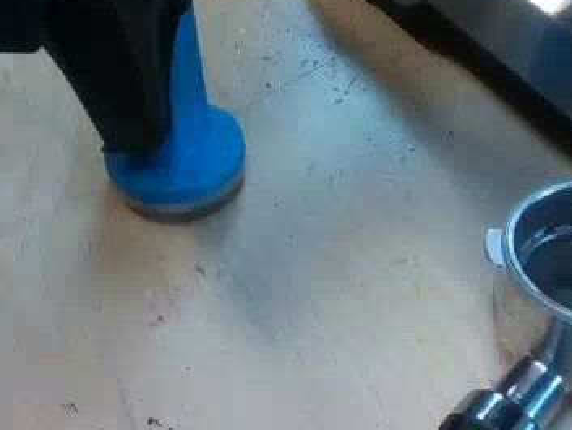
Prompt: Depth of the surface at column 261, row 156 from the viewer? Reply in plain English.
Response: About 366 mm.

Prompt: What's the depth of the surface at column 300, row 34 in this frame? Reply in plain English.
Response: 406 mm from the camera.

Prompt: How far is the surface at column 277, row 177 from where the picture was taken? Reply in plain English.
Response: About 360 mm.

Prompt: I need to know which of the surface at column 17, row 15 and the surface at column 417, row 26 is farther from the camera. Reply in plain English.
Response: The surface at column 417, row 26 sits farther back.

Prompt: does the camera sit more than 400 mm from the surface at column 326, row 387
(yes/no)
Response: no

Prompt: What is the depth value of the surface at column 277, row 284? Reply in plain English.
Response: 330 mm or so.

